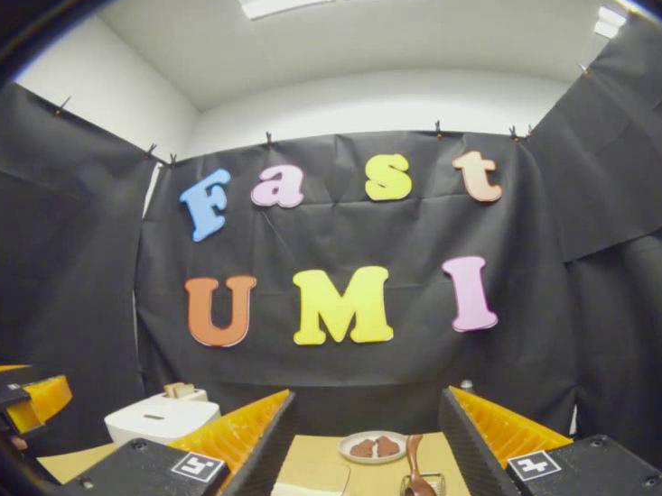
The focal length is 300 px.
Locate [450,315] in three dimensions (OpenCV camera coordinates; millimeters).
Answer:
(414, 262, 918)

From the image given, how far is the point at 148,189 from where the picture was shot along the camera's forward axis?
1219 millimetres

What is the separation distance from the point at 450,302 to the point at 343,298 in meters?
0.38

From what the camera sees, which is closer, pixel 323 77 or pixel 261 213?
pixel 261 213

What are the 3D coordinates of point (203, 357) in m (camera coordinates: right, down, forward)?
(-0.498, 0.450, 0.947)

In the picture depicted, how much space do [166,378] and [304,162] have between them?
1.20 m

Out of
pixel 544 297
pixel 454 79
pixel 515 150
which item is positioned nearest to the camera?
pixel 544 297

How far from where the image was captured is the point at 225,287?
1.07m

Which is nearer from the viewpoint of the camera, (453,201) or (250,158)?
(453,201)

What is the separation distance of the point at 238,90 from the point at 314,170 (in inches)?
68.05

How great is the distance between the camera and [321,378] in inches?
35.76

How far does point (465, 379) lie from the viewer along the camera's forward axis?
82.3 centimetres

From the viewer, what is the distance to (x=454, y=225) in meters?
1.05

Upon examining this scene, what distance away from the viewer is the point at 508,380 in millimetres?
785

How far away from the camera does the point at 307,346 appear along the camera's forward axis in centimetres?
96.4

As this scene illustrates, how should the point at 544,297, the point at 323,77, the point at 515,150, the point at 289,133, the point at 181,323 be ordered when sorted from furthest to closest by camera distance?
the point at 323,77 > the point at 289,133 > the point at 515,150 > the point at 181,323 > the point at 544,297

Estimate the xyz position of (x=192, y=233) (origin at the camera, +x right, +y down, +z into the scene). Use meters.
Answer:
(-0.606, -0.088, 1.164)

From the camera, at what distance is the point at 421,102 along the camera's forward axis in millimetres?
1755

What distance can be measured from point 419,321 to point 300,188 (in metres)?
0.79

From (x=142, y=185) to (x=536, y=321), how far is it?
1.87m

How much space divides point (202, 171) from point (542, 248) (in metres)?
1.58

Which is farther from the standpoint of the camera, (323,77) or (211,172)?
(323,77)

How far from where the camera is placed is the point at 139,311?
3.268 ft
